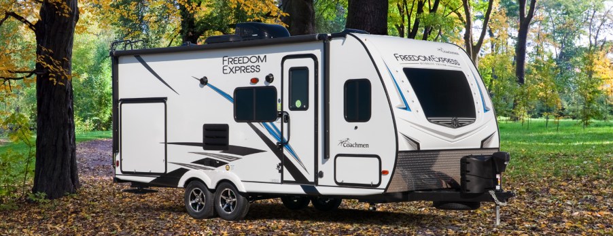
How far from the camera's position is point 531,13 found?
37.8m

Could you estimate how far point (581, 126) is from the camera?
34844 mm

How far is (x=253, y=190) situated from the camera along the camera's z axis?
10352mm

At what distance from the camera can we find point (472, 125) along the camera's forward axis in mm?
9812

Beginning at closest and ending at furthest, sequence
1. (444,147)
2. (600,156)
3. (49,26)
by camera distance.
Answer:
(444,147), (49,26), (600,156)

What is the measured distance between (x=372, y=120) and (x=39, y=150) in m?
7.58

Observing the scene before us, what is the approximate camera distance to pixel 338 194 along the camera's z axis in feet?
31.2

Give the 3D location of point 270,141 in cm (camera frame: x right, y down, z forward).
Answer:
(-47, 32, 1017)

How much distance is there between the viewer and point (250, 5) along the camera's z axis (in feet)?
70.2

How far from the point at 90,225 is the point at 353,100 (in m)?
4.31

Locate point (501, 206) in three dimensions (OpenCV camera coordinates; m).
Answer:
(2.99, 1.35, 11.73)

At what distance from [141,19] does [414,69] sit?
65.8ft

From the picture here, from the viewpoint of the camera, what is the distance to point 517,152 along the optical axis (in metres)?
22.0

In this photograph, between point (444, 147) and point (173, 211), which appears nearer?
point (444, 147)

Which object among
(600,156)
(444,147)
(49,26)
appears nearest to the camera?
(444,147)

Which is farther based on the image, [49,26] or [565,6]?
[565,6]

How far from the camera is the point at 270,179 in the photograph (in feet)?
33.5

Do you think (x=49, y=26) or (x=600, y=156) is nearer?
(x=49, y=26)

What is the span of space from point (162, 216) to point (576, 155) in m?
12.3

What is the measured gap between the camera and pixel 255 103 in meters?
10.4

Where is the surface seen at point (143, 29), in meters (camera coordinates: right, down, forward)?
(-6.12, -3.32, 28.88)

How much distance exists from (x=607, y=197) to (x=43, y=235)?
344 inches

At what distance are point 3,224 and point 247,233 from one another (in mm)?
4367
